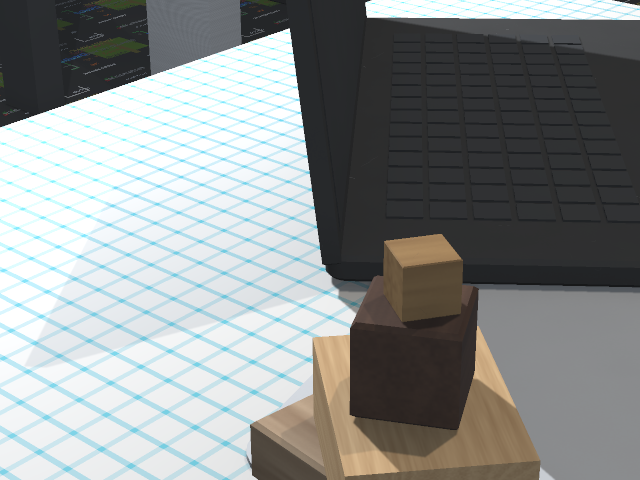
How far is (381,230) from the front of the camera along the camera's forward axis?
56.9 cm

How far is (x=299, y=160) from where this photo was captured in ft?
2.21

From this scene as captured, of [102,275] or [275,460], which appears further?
[102,275]

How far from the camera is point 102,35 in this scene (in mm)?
3189

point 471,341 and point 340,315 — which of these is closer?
point 471,341

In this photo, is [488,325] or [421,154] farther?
[421,154]

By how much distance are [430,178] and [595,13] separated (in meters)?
0.34

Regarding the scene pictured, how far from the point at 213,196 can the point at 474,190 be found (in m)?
0.12

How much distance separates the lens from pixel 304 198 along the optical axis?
0.63 meters

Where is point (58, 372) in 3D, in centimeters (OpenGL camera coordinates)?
(-9.7, -4.9, -49.5)

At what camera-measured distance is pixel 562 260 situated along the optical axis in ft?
1.78

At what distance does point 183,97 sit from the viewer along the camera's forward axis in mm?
760

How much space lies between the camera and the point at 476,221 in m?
0.58

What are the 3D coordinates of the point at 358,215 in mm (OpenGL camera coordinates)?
(17, 11, -583)

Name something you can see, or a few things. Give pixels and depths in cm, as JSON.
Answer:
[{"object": "block", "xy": [422, 277], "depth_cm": 35.3}]

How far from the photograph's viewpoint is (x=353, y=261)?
0.55 metres

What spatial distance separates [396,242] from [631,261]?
20.7 cm

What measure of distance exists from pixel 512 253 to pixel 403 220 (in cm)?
5.4
